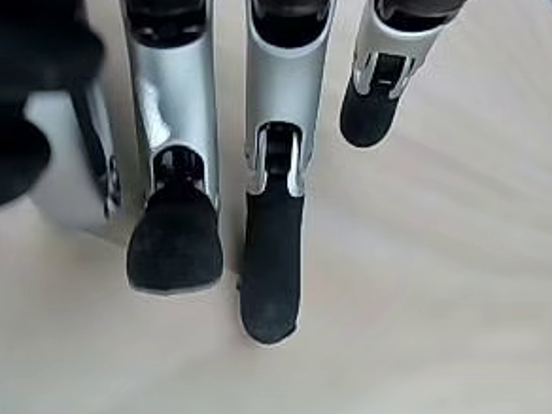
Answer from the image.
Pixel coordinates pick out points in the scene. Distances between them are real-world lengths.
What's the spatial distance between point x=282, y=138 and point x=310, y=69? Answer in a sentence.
The direct distance between point x=282, y=138 and point x=310, y=69 works out to 2.0 cm.

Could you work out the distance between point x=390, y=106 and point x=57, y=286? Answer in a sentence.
Going straight from point x=390, y=106 to point x=57, y=286 covers 11.1 cm.

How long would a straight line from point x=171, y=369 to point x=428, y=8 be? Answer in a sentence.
The Euclidean distance from point x=171, y=369 to point x=428, y=8 measures 10.5 cm.

